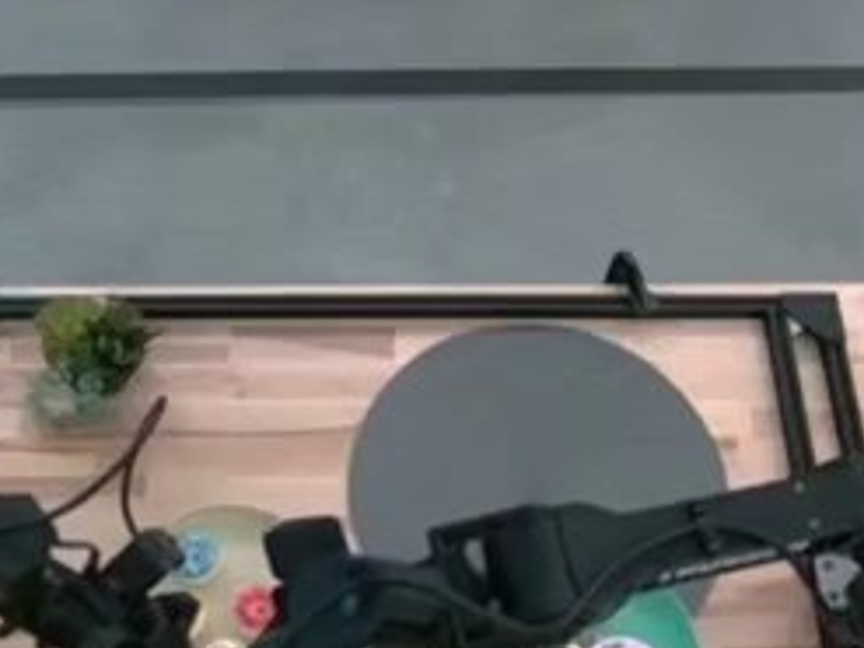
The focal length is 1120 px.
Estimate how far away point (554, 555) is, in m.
0.62
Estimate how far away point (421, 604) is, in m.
0.62
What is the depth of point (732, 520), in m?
0.63
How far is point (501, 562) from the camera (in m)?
0.63
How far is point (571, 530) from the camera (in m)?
0.63
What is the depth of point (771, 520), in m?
0.63
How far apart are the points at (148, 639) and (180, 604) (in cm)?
9.1
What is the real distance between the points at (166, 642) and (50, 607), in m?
0.09
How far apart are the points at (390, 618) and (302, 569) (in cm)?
13.8
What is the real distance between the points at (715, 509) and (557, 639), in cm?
11.8
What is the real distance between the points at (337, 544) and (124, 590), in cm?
15.5
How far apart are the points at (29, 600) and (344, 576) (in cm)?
28.8
